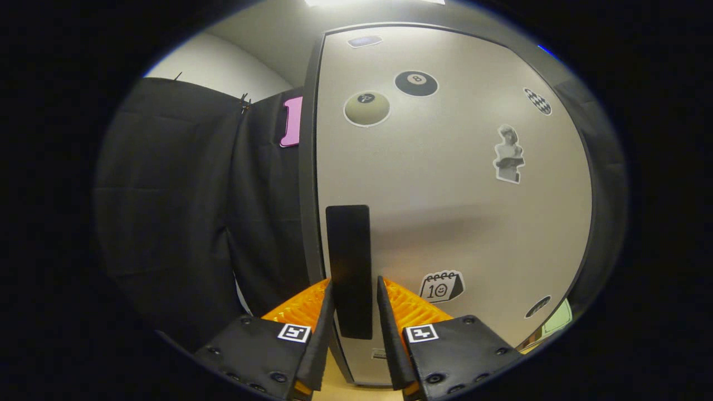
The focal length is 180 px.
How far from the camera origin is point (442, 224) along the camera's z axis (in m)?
0.132

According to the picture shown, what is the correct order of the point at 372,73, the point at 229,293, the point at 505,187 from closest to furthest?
the point at 505,187 < the point at 372,73 < the point at 229,293

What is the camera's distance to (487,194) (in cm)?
12.2

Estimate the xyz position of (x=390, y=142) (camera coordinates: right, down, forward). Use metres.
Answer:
(0.028, -0.060, 0.142)

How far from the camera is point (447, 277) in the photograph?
13.0cm

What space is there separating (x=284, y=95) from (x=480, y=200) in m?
0.976

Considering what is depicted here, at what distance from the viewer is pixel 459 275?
128 mm

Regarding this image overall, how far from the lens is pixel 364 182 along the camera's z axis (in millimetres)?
147

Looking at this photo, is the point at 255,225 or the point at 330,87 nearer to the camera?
the point at 330,87

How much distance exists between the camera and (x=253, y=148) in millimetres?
688

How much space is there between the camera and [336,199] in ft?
0.499

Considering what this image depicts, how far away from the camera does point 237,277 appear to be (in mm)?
636

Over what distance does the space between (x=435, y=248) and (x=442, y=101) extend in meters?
0.155

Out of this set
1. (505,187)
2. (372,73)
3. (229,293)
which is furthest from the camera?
(229,293)

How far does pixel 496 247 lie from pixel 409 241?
85 millimetres

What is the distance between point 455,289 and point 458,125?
17.0cm

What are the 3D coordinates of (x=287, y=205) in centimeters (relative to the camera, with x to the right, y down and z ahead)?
(-25.8, 0.3, 62.3)

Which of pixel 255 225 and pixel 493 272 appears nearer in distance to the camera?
pixel 493 272

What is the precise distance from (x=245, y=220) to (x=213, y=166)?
42.3 cm

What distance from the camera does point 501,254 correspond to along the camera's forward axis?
0.117 metres

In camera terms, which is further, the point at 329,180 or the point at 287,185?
the point at 287,185

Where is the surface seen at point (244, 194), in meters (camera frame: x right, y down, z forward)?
(-0.486, -0.051, 0.652)

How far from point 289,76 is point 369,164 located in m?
2.417
